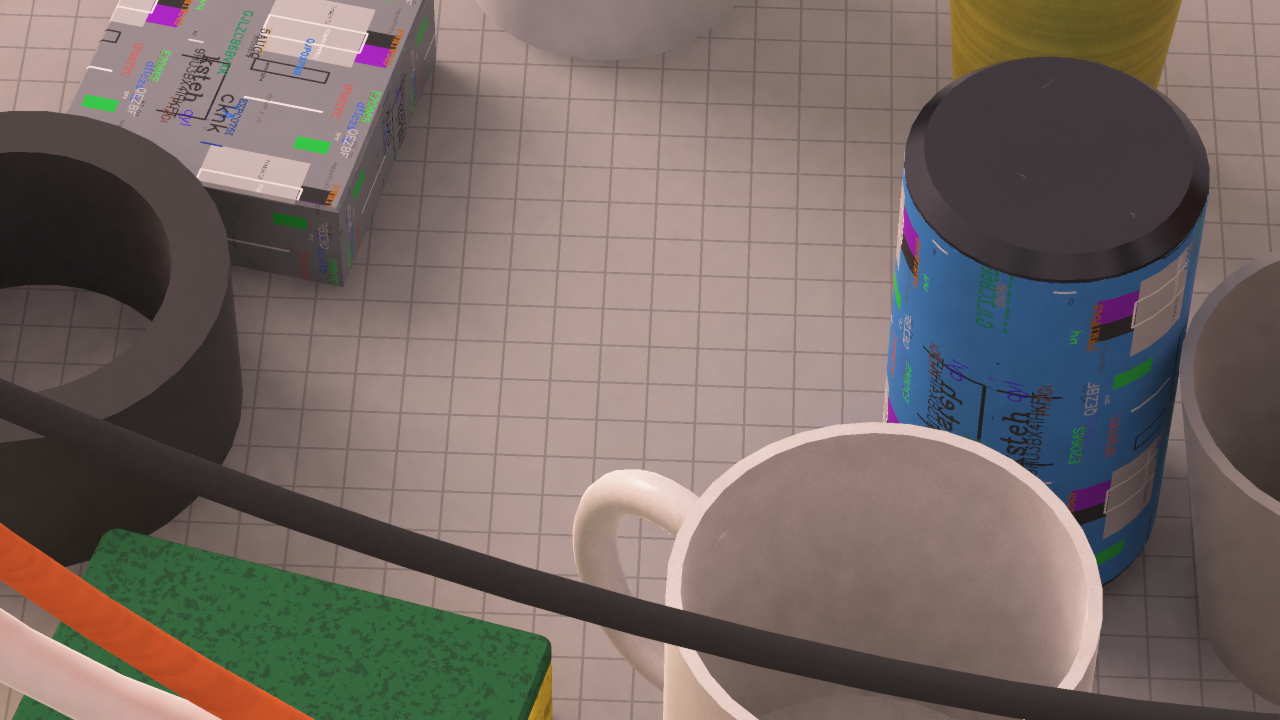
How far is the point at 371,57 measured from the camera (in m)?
1.056

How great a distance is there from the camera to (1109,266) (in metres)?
0.892

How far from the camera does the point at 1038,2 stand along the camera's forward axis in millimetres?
995

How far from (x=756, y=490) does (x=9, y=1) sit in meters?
0.314

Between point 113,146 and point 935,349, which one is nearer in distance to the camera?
point 935,349

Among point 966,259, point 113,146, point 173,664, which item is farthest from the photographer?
point 113,146

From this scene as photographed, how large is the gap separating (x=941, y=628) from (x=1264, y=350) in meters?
0.100

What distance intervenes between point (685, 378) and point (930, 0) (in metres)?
0.146

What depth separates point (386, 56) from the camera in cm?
105.6

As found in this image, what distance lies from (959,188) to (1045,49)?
11.6cm

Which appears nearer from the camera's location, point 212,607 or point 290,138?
point 212,607

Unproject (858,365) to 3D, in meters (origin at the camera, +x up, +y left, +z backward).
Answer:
(-0.001, -0.053, -1.030)

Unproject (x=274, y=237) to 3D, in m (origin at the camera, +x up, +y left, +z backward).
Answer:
(0.030, 0.090, -1.036)

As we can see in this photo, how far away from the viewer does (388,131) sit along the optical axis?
1058 millimetres

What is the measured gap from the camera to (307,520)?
2.050 feet

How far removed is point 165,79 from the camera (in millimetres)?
1051

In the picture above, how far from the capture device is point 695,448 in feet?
3.323

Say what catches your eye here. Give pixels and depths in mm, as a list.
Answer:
- mug (857, 570): 925 mm
- can (1051, 281): 892 mm
